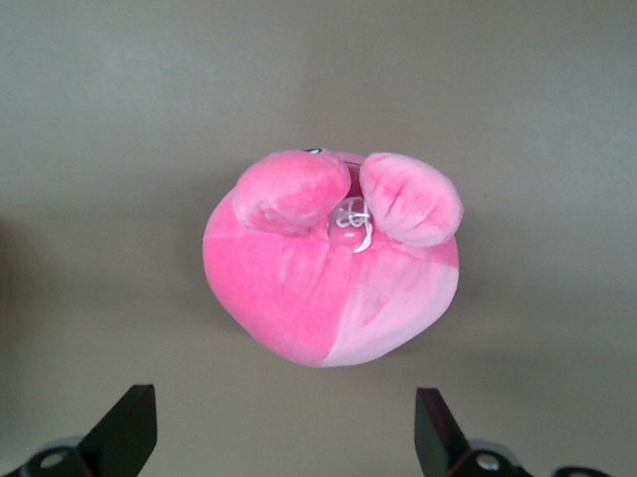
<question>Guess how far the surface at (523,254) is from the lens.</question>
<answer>Approximately 15.1 inches</answer>
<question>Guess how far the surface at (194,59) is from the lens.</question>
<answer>Approximately 14.6 inches</answer>
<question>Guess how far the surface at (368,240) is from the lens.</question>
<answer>Approximately 9.3 inches</answer>
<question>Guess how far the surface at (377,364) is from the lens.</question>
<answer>Approximately 16.0 inches</answer>
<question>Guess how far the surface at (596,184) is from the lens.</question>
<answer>Approximately 14.6 inches</answer>
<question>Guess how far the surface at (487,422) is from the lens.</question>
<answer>Approximately 16.2 inches</answer>
